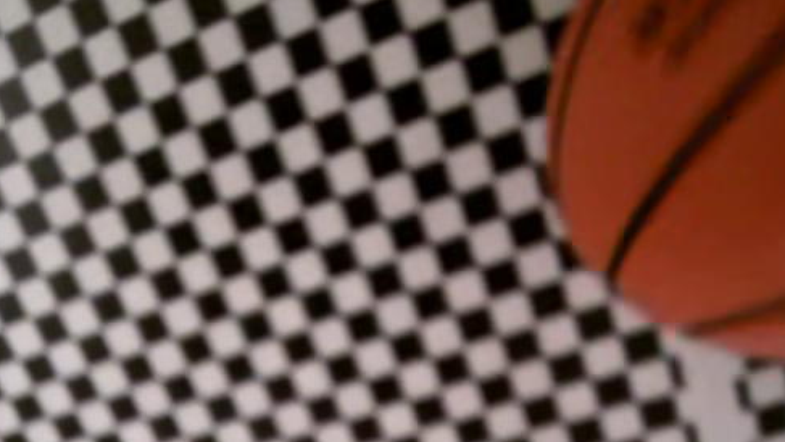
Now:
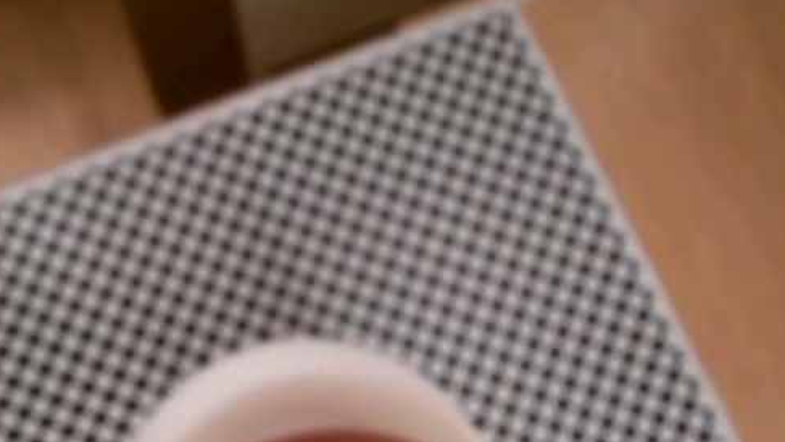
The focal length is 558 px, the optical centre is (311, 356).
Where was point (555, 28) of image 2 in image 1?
out of view
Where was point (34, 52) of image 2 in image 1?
out of view
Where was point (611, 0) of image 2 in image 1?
out of view
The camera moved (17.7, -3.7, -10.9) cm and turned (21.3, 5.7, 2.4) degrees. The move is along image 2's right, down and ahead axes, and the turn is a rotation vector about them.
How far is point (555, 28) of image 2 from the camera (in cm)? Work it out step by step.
Match in image 1: out of view, so can't triangulate
Depth by eye ≈ 25.3 cm
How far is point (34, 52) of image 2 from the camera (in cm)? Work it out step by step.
Match in image 1: out of view, so can't triangulate
Depth by eye ≈ 78.7 cm
